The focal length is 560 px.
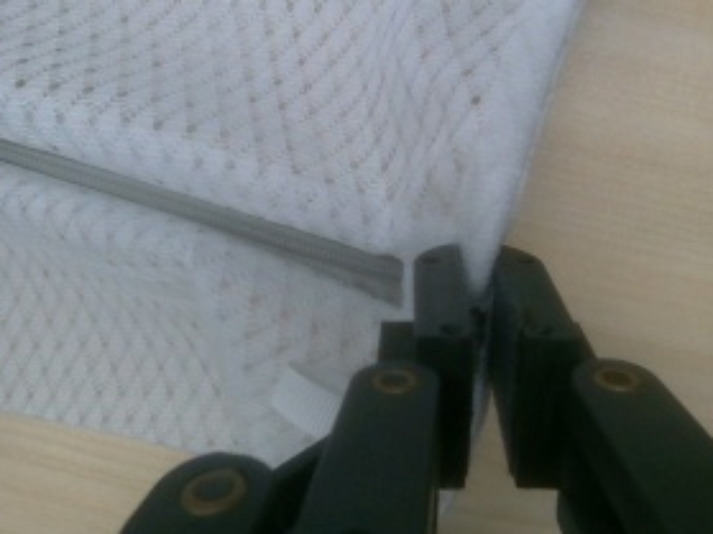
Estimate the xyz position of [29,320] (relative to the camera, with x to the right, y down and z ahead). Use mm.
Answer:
(-99, 16, 182)

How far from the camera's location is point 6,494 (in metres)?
0.197

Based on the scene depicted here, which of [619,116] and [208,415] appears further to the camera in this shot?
[208,415]

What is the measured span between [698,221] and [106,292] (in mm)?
173

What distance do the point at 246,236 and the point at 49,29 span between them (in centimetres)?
8.0

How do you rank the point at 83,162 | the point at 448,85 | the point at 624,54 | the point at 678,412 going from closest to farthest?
the point at 678,412 < the point at 448,85 < the point at 624,54 < the point at 83,162

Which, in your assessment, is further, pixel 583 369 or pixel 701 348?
pixel 701 348

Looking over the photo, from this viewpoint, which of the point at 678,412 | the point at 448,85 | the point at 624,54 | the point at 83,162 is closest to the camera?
the point at 678,412

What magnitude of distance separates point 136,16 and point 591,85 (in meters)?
0.128

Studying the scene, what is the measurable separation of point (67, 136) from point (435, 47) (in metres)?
0.107

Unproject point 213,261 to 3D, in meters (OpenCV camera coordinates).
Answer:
(-0.039, -0.002, 0.160)

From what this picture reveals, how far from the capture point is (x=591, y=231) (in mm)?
151

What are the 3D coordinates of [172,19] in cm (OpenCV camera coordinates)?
(-5.1, -6.9, 15.9)

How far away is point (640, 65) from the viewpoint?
0.471 ft

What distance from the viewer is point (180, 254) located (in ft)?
0.520

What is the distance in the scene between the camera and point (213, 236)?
0.526 ft

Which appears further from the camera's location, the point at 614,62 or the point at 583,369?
the point at 614,62

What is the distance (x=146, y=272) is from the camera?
0.168 m

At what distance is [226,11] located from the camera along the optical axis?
0.156 meters

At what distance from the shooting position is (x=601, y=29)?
0.474ft

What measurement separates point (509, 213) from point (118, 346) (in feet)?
0.420

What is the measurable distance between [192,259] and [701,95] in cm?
14.7

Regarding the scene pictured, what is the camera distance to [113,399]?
0.181 meters
